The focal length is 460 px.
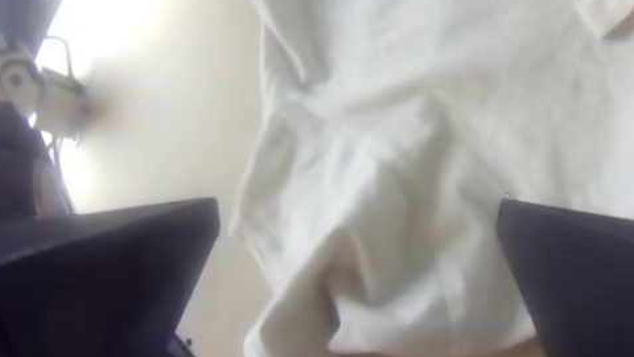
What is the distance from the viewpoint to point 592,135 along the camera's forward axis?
0.191 meters

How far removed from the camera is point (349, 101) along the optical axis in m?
0.277

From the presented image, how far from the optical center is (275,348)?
0.239 metres

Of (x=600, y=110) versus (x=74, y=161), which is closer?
(x=600, y=110)

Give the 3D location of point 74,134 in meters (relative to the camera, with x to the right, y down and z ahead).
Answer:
(-0.294, -0.041, 0.492)

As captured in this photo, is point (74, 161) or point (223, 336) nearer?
point (223, 336)

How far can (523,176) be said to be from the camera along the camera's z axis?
0.209 m

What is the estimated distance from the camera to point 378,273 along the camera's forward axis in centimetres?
23.0

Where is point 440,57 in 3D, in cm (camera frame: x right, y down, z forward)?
(7.0, -6.8, 24.5)

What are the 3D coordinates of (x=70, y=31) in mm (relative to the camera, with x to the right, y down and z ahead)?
(-380, -203, 590)

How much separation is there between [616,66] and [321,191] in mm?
183

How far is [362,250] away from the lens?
0.741ft

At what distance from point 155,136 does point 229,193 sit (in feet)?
0.381

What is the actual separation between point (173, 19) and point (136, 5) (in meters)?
0.097

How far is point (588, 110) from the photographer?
193 millimetres

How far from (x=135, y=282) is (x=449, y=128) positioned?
0.195 metres

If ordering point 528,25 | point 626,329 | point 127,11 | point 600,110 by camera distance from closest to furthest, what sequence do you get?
point 626,329, point 600,110, point 528,25, point 127,11

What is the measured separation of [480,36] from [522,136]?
63mm

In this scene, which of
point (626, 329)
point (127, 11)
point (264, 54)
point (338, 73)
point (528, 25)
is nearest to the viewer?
point (626, 329)

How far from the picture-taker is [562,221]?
3.03 inches

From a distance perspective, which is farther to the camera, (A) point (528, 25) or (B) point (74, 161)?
(B) point (74, 161)

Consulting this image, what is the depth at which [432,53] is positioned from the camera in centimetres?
24.8

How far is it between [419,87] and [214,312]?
21.1cm
